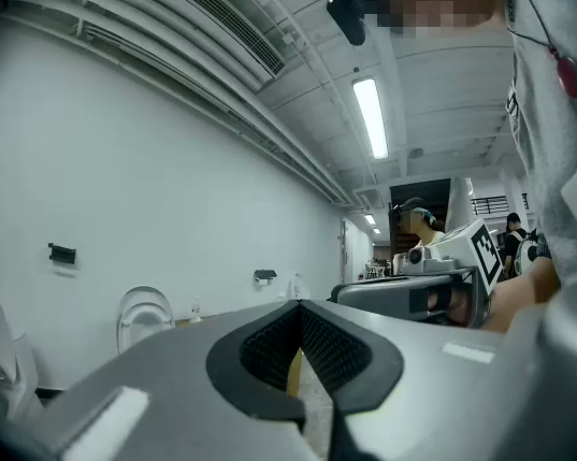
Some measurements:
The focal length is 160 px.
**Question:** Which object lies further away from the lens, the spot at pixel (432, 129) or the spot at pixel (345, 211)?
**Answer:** The spot at pixel (345, 211)

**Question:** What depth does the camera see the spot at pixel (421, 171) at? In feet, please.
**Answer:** 7.3 ft

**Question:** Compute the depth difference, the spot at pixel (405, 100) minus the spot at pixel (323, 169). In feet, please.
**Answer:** -3.6 ft

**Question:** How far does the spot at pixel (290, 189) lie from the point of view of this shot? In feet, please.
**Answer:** 7.6 ft

